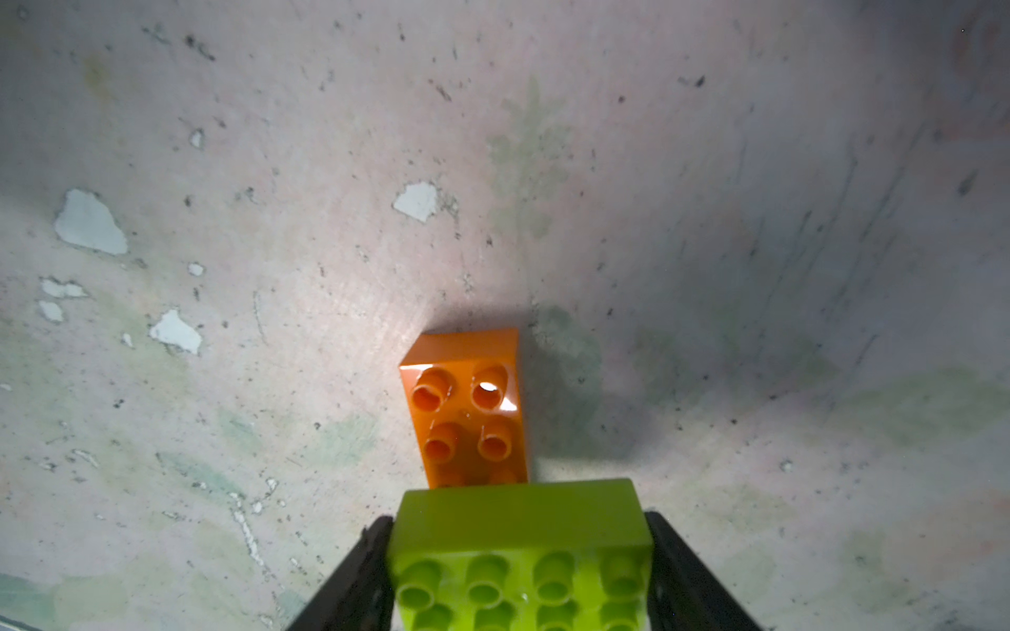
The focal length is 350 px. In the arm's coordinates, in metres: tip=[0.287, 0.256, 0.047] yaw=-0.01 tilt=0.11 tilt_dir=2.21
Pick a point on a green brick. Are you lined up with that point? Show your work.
Green brick: pixel (510, 557)
Spot straight below the gripper: (511, 527)
Offset right in the picture ≈ 0.001 m
Offset up in the picture ≈ 0.014 m (measured parallel to the ground, though from here the point appears below the landing spot)
Picture right, in the arm's axes = (cos(yaw), sin(yaw)) = (cos(-0.01), sin(-0.01)) = (1.000, -0.010)
Picture up, in the arm's axes = (-sin(yaw), cos(yaw)) = (0.010, 1.000)
Move = offset right × picture right + offset up × picture up = 0.001 × (1.000, -0.010) + 0.014 × (0.010, 1.000) = (0.001, 0.014) m
New position = tip + move = (0.287, 0.256) + (0.001, 0.014) = (0.288, 0.270) m
Distance to move = √(0.001² + 0.014²) = 0.014 m
Lined up (within 0.02 m)? 0.014 < 0.02, so yes
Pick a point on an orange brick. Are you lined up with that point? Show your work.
Orange brick: pixel (457, 369)
Spot straight below the gripper: (511, 527)
Offset right in the picture ≈ -0.014 m
Offset up in the picture ≈ 0.039 m
Picture right, in the arm's axes = (cos(yaw), sin(yaw)) = (cos(-0.01), sin(-0.01)) = (1.000, -0.010)
Picture up, in the arm's axes = (-sin(yaw), cos(yaw)) = (0.010, 1.000)
Move = offset right × picture right + offset up × picture up = -0.014 × (1.000, -0.010) + 0.039 × (0.010, 1.000) = (-0.014, 0.039) m
New position = tip + move = (0.287, 0.256) + (-0.014, 0.039) = (0.273, 0.295) m
Distance to move = √((-0.014)² + 0.039²) = 0.041 m
Lined up (within 0.02 m)? 0.041 ≥ 0.02, so no
